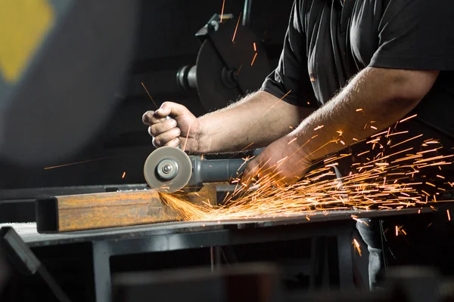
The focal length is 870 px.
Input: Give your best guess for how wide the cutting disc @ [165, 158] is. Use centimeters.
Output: 12.5 cm
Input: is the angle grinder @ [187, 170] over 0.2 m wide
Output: no
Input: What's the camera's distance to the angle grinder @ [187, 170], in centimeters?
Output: 227.9 cm
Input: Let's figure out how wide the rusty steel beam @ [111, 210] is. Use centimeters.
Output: 8.0 cm
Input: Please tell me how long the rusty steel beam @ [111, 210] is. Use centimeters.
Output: 43.1 cm
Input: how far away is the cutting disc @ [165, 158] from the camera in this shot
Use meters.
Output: 2.279 m
